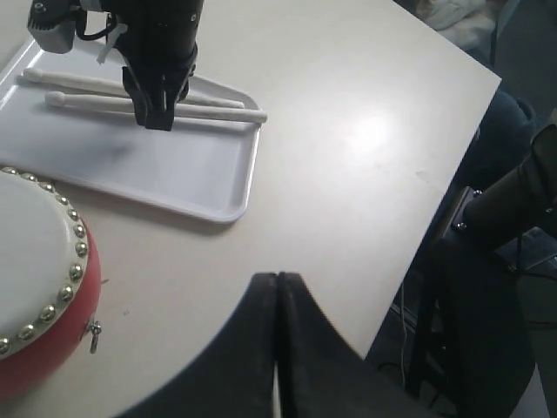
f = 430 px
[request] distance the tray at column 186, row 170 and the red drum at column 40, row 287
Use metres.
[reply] 0.229 m
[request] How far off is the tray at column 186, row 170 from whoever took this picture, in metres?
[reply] 0.441 m
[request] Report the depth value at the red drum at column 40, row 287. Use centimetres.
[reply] 22.6 cm
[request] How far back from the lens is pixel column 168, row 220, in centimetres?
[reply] 40.0 cm
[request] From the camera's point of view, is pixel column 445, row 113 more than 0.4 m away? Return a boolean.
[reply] true
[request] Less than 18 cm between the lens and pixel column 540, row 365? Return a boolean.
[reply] false
